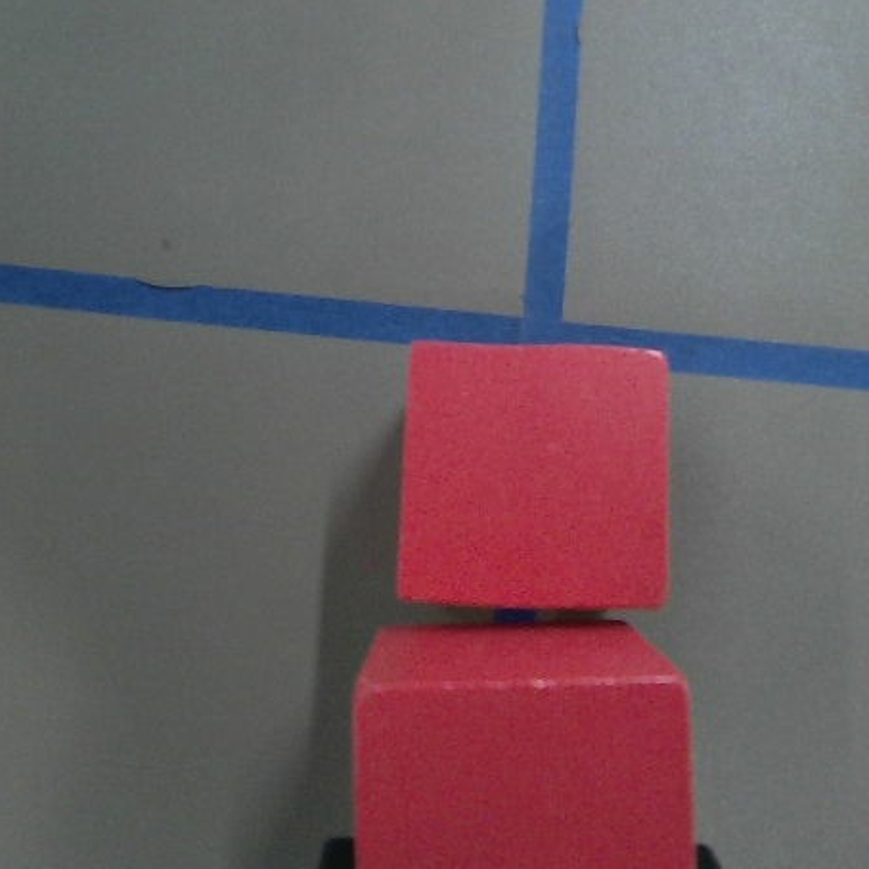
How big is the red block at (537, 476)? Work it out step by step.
Physical span ≈ 4.9 cm
Opposite edges: (404, 474), (666, 478)
Apparent span = sqrt((666 - 404)^2 + (478 - 474)^2) = 262 px
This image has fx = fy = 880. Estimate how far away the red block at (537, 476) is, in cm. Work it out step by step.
Distance = focal length * physical span / apparent span = 880 * 4.9 / 262 = 16.5 cm
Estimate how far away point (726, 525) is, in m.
0.21
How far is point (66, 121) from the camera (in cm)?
23.1
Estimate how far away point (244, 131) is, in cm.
22.9
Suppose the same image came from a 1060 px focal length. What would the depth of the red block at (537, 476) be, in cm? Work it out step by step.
Distance = focal length * physical span / apparent span = 1060 * 4.9 / 262 = 19.8 cm
